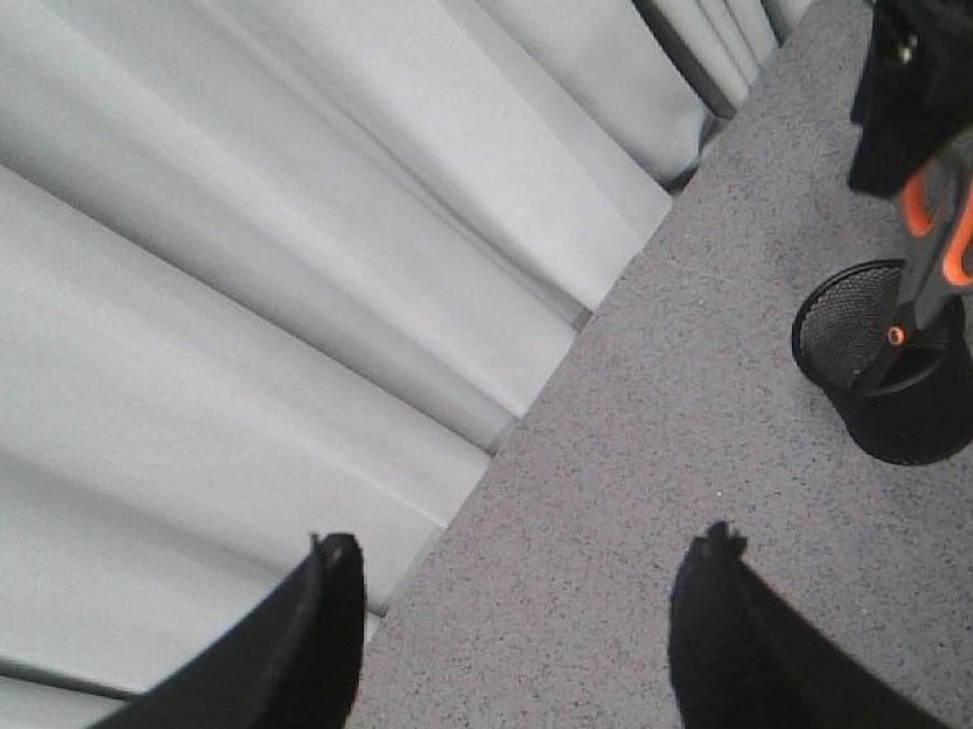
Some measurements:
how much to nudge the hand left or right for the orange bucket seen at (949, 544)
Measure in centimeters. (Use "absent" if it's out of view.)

absent

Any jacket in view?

no

